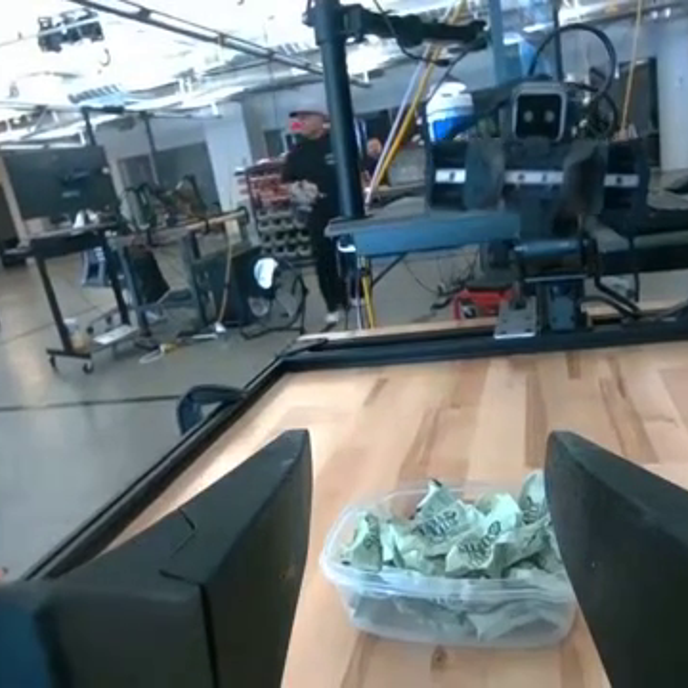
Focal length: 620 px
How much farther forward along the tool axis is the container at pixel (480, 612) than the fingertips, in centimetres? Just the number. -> 13.1
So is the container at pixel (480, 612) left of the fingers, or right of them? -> right
